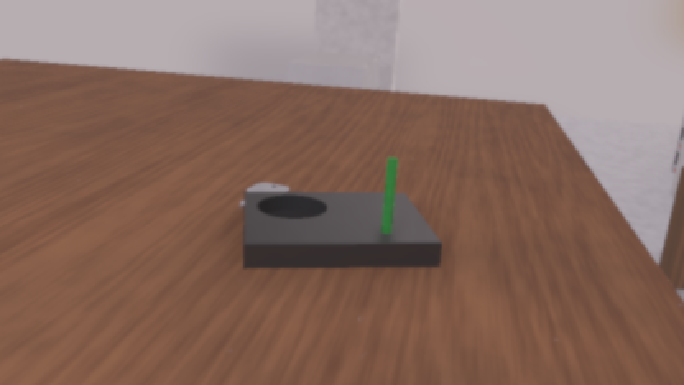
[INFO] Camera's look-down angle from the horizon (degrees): 18°
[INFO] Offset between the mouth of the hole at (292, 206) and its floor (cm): 0.8 centimeters
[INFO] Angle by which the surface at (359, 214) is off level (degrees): 0°
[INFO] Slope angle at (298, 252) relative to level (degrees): 89°
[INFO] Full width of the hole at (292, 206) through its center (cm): 3.4 centimeters
